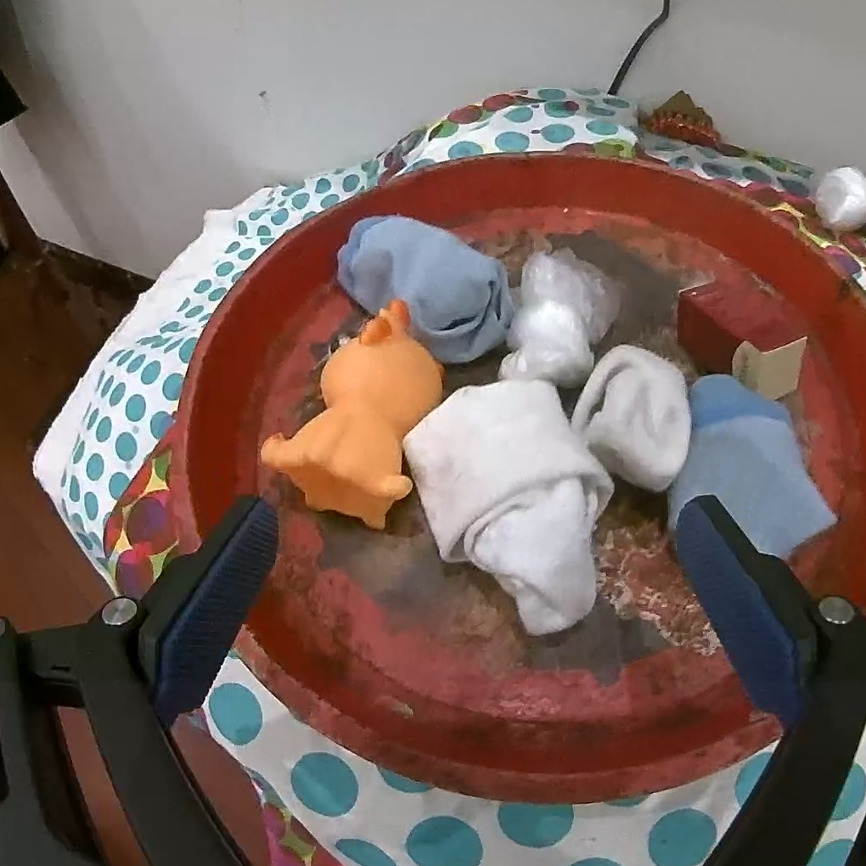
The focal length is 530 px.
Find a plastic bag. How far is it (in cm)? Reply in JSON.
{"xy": [565, 301], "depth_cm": 21.4}
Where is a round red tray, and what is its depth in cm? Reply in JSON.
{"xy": [396, 649], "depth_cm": 16.1}
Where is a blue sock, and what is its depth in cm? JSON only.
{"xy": [745, 458], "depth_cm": 16.0}
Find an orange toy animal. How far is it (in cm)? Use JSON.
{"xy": [382, 381], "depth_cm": 18.4}
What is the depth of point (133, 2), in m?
0.523
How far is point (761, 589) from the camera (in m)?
0.072
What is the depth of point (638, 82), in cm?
39.9
